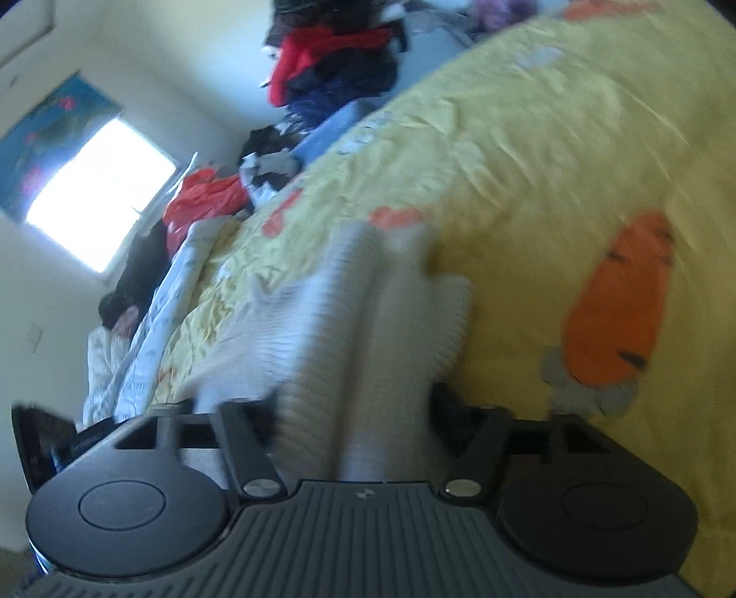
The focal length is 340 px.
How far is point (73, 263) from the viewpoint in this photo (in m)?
1.59

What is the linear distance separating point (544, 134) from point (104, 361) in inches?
41.26

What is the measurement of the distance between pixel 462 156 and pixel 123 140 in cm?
275.1

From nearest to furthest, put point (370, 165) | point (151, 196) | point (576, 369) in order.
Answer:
point (576, 369) → point (370, 165) → point (151, 196)

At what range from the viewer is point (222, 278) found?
576 mm

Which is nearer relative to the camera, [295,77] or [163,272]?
[163,272]

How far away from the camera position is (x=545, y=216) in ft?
0.53

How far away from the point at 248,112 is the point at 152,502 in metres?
2.93

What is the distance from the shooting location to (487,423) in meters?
0.08

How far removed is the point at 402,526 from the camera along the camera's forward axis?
1.92 inches

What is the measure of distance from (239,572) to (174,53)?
3135 millimetres

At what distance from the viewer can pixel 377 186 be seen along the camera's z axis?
33.3 centimetres

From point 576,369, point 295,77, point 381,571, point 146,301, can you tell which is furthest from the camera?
point 295,77

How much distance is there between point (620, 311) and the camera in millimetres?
108

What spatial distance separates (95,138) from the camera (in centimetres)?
171.1

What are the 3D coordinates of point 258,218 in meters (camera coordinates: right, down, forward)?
(-0.227, -0.190, 0.691)

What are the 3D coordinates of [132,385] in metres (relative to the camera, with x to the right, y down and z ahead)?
(-0.477, 0.160, 0.573)

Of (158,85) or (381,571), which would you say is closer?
(381,571)

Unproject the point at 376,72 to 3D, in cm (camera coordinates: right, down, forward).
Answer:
(5.1, -103.4, 125.1)

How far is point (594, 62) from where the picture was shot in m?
0.18

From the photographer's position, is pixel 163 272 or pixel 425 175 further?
pixel 163 272

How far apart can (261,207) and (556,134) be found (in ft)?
2.21

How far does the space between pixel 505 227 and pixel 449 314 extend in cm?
7.5
